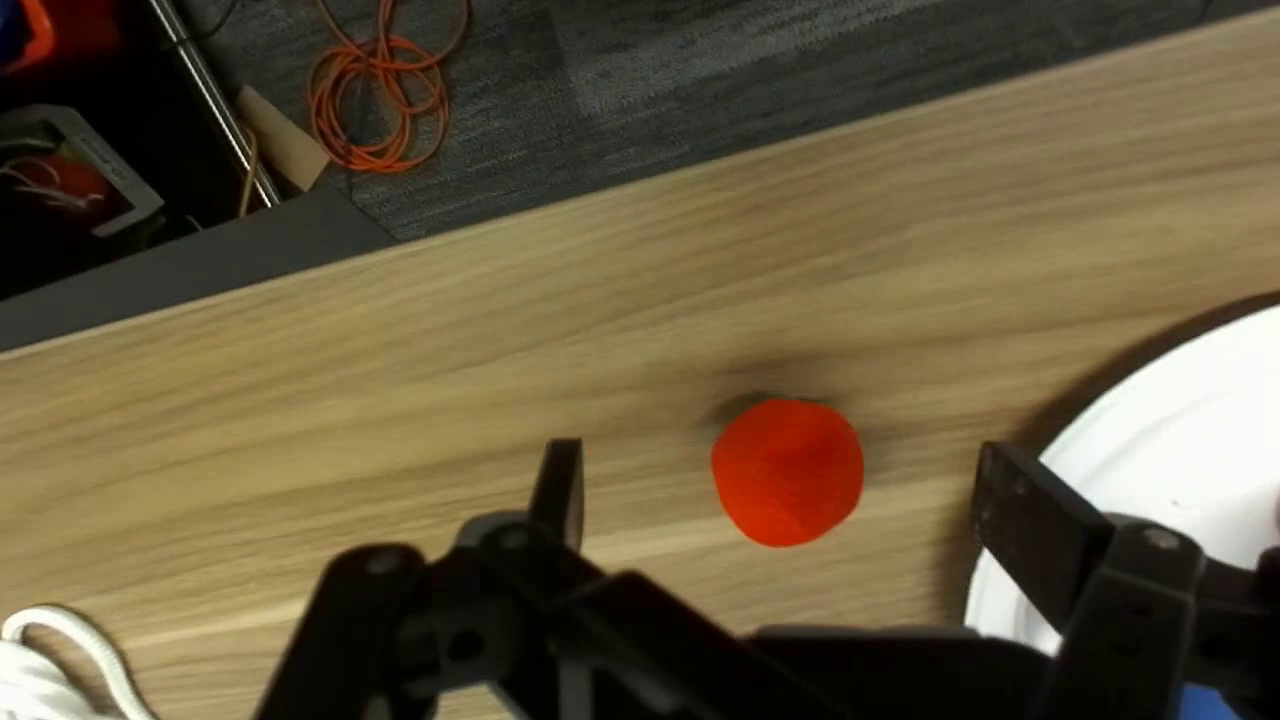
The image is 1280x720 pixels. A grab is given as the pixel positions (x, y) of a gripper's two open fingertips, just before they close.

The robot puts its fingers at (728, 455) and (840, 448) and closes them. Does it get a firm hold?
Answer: No

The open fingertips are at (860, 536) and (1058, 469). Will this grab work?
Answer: No

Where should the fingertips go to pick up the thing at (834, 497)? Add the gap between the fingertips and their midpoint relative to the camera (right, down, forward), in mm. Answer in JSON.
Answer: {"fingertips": [[647, 452], [925, 451]], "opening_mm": 85, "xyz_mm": [44, 27, 228]}

